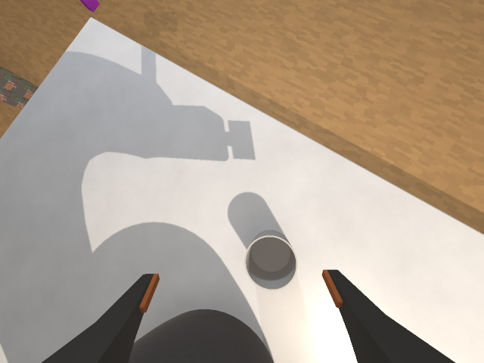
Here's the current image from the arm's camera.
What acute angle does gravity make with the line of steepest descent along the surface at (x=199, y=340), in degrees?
Roughly 3 degrees.
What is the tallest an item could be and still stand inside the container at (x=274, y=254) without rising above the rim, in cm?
Roughly 5.7 cm.
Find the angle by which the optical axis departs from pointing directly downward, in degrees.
Roughly 12 degrees.
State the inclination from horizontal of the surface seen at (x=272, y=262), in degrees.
Roughly 0 degrees.
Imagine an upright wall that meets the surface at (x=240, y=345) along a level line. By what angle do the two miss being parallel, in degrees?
Roughly 6 degrees.
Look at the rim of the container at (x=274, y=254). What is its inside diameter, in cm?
Roughly 4.8 cm.
